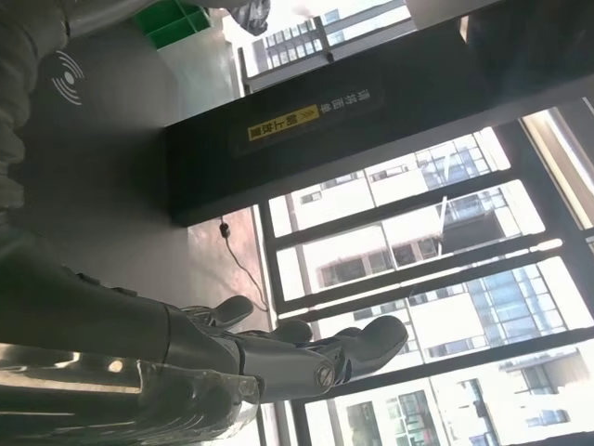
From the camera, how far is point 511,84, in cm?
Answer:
It's roughly 42.5 centimeters from the lens.
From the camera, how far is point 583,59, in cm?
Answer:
It's roughly 41.2 centimeters from the lens.
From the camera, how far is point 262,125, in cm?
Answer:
It's roughly 49.6 centimeters from the lens.
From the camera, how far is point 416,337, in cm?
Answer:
It's roughly 272.2 centimeters from the lens.
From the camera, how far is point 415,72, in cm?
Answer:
It's roughly 46.3 centimeters from the lens.
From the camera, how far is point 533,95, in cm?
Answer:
It's roughly 41.6 centimeters from the lens.
